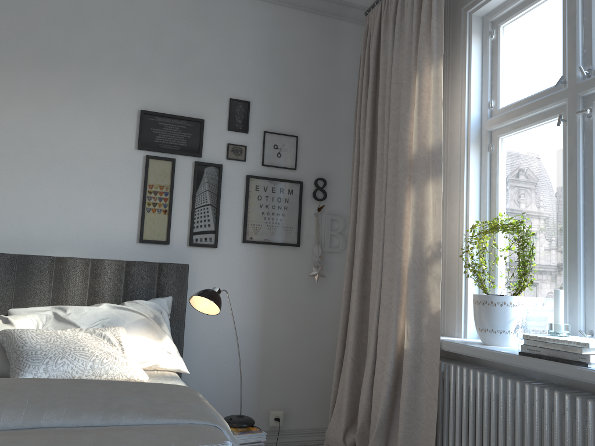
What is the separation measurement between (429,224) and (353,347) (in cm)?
82

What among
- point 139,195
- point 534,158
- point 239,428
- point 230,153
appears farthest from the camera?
point 230,153

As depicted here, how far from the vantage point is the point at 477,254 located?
2369 millimetres

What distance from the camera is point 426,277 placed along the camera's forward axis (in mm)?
2373

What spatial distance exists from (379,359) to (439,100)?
1.29 m

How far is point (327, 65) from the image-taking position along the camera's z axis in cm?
341

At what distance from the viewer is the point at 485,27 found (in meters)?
2.57

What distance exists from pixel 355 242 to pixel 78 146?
1634 millimetres

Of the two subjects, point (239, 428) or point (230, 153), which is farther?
point (230, 153)

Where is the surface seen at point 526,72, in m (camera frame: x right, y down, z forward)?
(1.04, -0.73, 2.35)

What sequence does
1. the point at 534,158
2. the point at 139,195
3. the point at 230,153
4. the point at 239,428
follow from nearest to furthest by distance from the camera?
the point at 534,158, the point at 239,428, the point at 139,195, the point at 230,153

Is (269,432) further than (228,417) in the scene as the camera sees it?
Yes

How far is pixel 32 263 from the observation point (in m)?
2.56

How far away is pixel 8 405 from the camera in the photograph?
56.0 inches

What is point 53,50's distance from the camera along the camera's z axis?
9.28ft

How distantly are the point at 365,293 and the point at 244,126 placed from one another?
126 cm

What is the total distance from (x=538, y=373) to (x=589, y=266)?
45 cm

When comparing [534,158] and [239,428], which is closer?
[534,158]

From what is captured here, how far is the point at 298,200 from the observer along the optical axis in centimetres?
325

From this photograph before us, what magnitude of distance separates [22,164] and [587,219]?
269 cm

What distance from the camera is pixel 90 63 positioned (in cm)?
289

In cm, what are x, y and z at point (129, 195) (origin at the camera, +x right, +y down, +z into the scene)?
(-95, -21, 291)

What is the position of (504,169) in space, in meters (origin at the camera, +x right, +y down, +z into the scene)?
(0.98, -0.30, 2.43)
